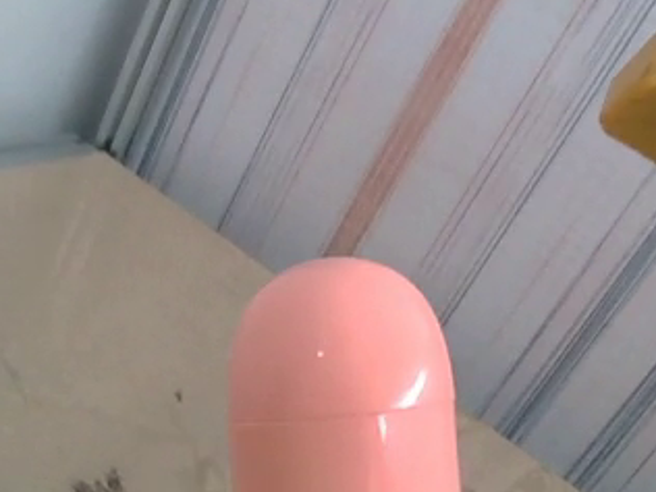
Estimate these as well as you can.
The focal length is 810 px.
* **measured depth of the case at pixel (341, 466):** 2.6 inches.
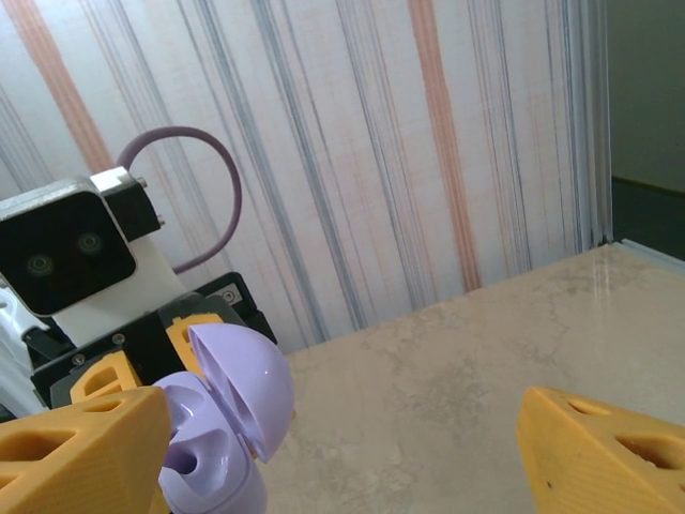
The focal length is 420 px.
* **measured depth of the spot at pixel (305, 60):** 24.6 inches.
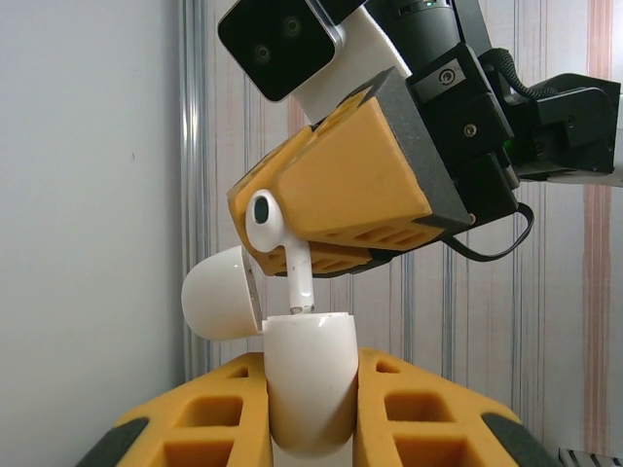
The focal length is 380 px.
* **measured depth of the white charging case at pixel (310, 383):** 2.9 inches.
